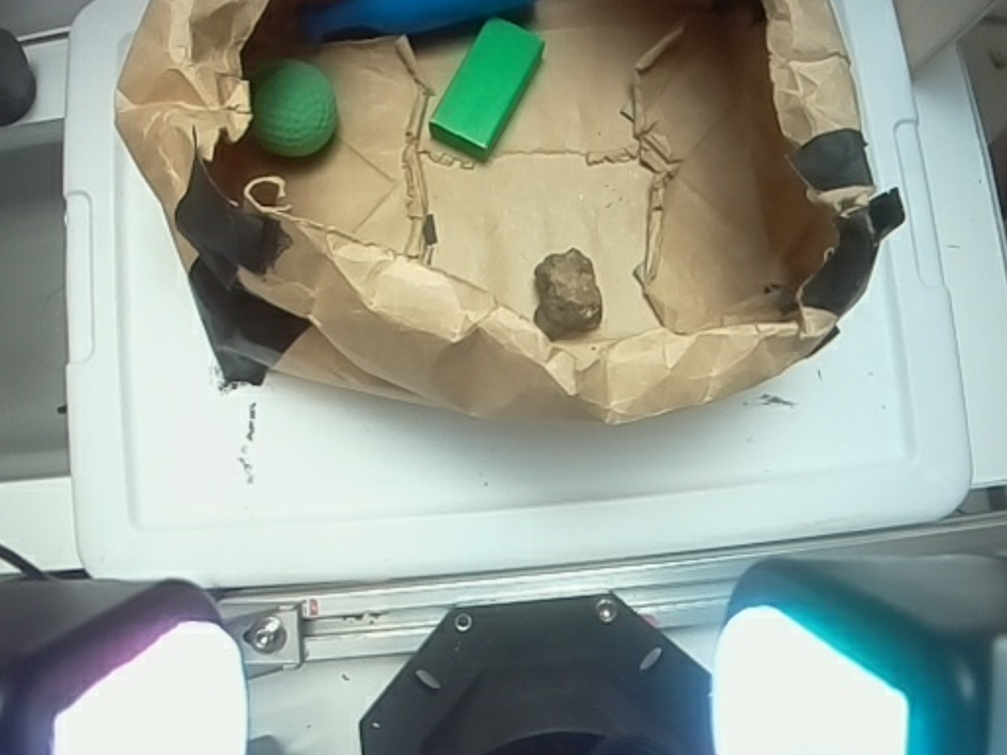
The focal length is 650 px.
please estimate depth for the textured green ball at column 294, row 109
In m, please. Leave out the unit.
0.276
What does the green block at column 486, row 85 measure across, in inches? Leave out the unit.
1.2
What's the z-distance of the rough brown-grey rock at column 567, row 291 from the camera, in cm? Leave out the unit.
27.2
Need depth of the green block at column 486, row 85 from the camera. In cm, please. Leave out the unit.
29.5
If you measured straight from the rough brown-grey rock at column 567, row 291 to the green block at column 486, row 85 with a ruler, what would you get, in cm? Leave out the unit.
10.6
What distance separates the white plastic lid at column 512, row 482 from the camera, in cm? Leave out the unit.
28.9
